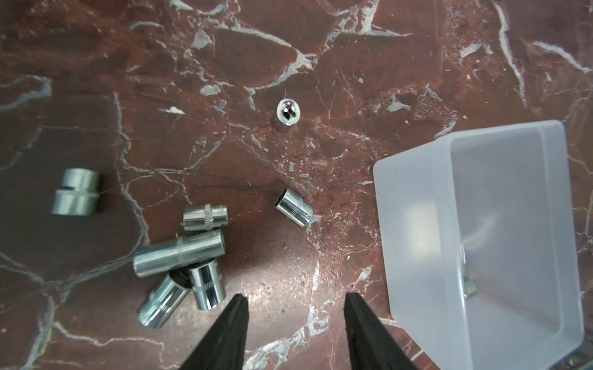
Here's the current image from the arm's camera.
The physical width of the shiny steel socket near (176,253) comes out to 0.6 inches.
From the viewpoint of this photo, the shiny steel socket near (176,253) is 4.8 inches away.
